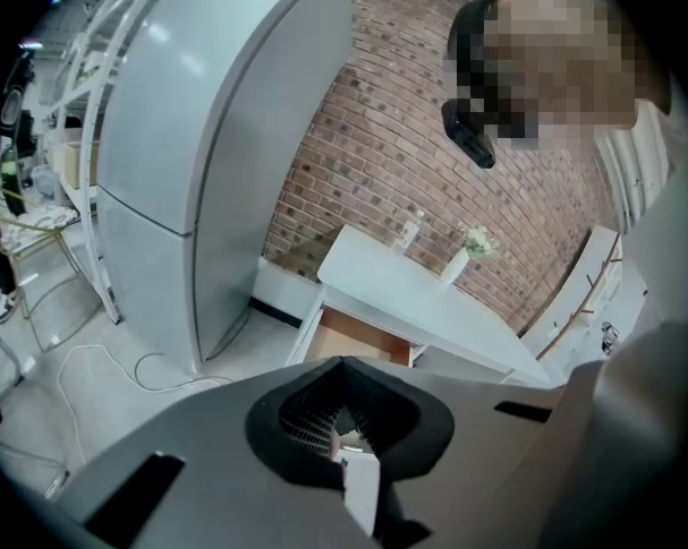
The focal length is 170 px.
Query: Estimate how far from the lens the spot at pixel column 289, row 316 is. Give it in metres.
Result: roughly 1.041 m
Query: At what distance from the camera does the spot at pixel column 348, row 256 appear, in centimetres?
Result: roughly 45.0 cm
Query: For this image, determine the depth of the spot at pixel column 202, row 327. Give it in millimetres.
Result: roughly 508 mm
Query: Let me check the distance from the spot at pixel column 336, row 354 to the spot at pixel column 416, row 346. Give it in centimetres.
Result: roughly 22.7 cm
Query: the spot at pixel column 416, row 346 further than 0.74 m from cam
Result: nope
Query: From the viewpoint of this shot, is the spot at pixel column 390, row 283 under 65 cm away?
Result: yep
